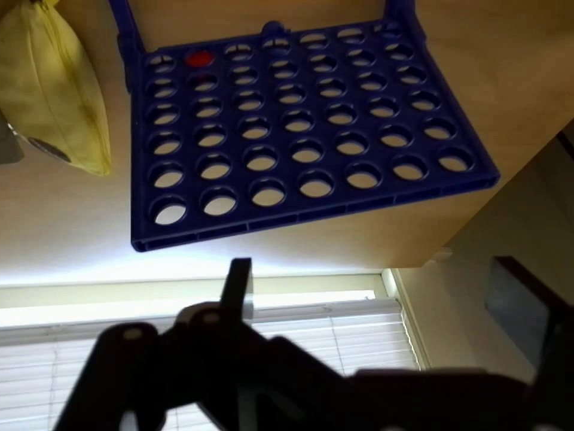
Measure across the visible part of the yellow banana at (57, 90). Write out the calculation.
Real size ≈ 9.7 cm
Edge pixels: (4, 115), (95, 73)
Size in pixels = sqrt((95 - 4)^2 + (115 - 73)^2) = 100 px
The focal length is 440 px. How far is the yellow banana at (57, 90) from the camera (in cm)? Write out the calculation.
Depth = focal length * real size / size in pixels = 440 * 9.7 / 100 = 42.7 cm
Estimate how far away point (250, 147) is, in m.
0.329
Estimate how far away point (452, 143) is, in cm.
32.6
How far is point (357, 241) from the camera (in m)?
0.866
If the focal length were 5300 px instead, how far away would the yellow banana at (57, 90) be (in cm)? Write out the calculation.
Depth = focal length * real size / size in pixels = 5300 * 9.7 / 100 = 514.1 cm
